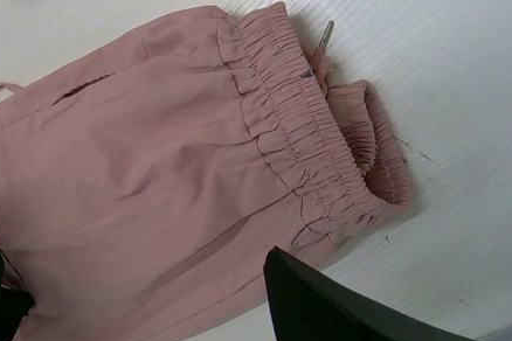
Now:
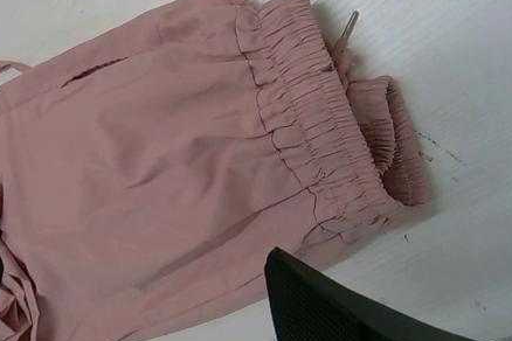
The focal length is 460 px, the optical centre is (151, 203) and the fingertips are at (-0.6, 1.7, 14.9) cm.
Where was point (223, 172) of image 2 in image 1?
[211, 179]
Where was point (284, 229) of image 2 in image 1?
[274, 233]
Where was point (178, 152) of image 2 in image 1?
[167, 161]
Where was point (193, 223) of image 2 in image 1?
[185, 231]
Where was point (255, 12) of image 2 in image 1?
[235, 24]
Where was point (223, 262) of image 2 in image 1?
[217, 269]
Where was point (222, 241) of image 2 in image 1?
[215, 248]
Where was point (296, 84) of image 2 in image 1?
[277, 91]
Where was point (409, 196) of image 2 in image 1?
[393, 195]
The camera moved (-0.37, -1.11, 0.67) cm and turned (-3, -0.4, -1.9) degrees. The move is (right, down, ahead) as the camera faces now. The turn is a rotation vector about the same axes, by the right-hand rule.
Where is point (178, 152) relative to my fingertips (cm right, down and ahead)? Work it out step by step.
In image 1: (167, 161)
Lens distortion: small
With the camera's turn undone = (167, 161) rotated by (3, 0.4, 1.9) degrees = (172, 137)
Shift in y = 137 - 152 = -15 px
Pixels from centre = 137 - 203 = -66 px
Depth = (focal length · move down - pixels from centre · move ahead) / shift = (460 · (-1.11) - (-66) · 0.67) / (-15) = (-510.6 - (-44.22)) / (-15) = -466.38 / (-15) = 31.1 cm
Right of the camera = (x - centre x) · depth / focal length = (178 - 151) · 31.1 / 460 = 1.8 cm
Down from the camera = (y - centre y) · depth / focal length = (152 - 203) · 31.1 / 460 = -3.4 cm
Offset = (right, down, depth) - fingertips = (1.8, -3.4, 31.1) - (-0.6, 1.7, 14.9) = (2.4, -5.1, 16.2) cm
Between the fingers? no
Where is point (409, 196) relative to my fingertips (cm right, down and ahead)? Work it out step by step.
In image 1: (393, 195)
Lens distortion: small
With the camera's turn undone = (393, 195) rotated by (3, 0.4, 1.9) degrees = (398, 179)
Shift in y = 179 - 196 = -17 px
Pixels from centre = 179 - 203 = -24 px
Depth = (focal length · move down - pixels from centre · move ahead) / shift = (460 · (-1.11) - (-24) · 0.67) / (-17) = (-510.6 - (-16.08)) / (-17) = -494.52 / (-17) = 29.1 cm
Right of the camera ≈ 16.6 cm
Down from the camera ≈ -0.4 cm
Offset = (right, down, depth) - fingertips = (16.6, -0.4, 29.1) - (-0.6, 1.7, 14.9) = (17.2, -2.1, 14.2) cm
Between the fingers? no
